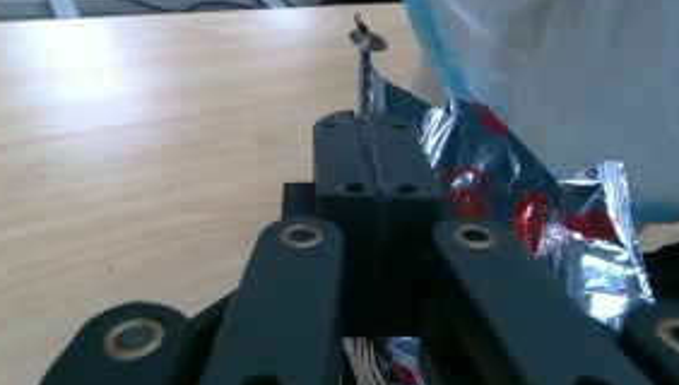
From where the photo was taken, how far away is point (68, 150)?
1.182 feet

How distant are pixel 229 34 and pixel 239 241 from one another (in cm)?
27.6

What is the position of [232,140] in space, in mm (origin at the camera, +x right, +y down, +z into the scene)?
(-86, -42, 417)

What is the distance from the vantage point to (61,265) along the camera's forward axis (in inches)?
11.76

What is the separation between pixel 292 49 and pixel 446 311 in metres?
0.51

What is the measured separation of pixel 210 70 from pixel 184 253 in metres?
0.21

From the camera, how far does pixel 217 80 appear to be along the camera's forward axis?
1.544 feet

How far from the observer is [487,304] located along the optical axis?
0.211 feet

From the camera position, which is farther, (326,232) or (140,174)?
(140,174)

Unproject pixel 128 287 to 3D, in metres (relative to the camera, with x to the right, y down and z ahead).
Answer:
(-0.122, 0.055, 0.301)

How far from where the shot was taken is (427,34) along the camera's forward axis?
0.32 m

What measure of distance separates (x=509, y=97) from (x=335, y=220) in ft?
0.75

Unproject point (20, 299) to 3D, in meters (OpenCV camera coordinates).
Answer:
(-0.172, 0.057, 0.278)

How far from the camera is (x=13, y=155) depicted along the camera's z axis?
34.3 cm

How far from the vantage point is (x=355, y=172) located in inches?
3.63

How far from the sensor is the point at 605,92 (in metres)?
0.25

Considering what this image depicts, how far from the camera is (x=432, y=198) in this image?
0.09 m

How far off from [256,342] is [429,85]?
1.057ft

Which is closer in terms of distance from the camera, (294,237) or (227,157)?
(294,237)

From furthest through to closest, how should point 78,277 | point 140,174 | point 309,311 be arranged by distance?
point 140,174, point 78,277, point 309,311

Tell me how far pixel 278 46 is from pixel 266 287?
1.667 feet

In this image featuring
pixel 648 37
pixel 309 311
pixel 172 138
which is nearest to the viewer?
pixel 309 311
